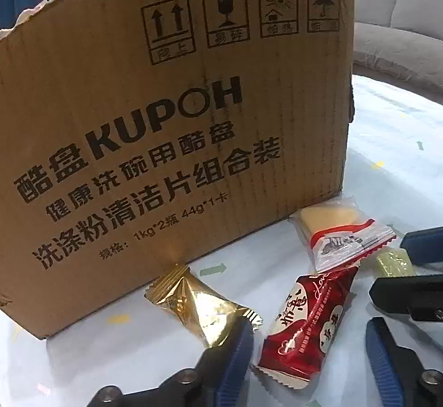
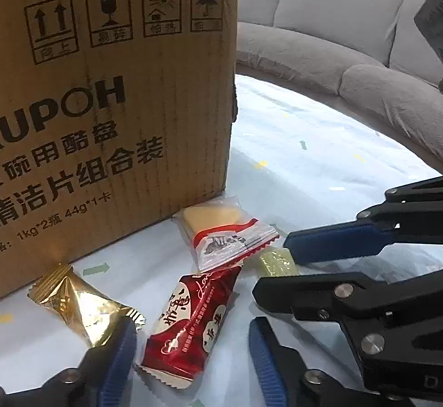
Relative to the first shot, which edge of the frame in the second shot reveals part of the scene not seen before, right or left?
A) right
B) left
A
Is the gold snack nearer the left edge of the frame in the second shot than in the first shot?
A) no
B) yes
B
